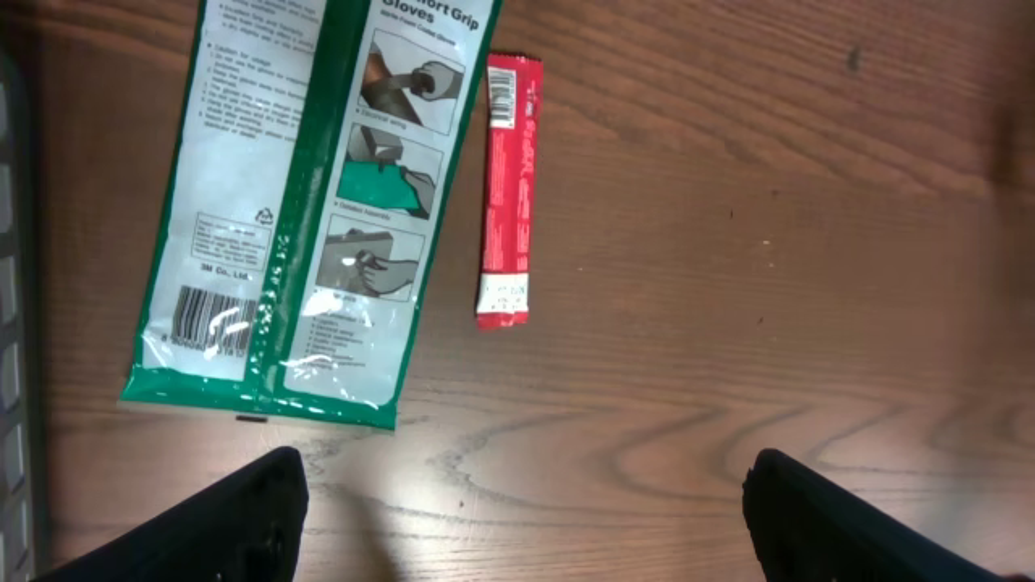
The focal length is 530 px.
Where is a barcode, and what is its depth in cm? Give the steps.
Pixel: (214, 317)
Edge pixels: (206, 350), (218, 295)
Size in pixels = √((218 - 206)² + (350 - 295)²) = 56 px
Actual size ≈ 3.0 cm
Distance = focal length · actual size / size in pixels = 530 · 3.0 / 56 = 28.4 cm
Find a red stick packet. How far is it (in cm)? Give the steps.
Pixel: (515, 71)
Edge pixels: (504, 325), (515, 55)
Size in pixels = √((515 - 504)² + (325 - 55)²) = 270 px
Actual size ≈ 15.5 cm
Distance = focal length · actual size / size in pixels = 530 · 15.5 / 270 = 30.4 cm
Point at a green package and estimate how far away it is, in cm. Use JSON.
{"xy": [332, 81], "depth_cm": 25.9}
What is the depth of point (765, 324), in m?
0.39
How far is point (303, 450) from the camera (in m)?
0.31
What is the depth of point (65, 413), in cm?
26.7
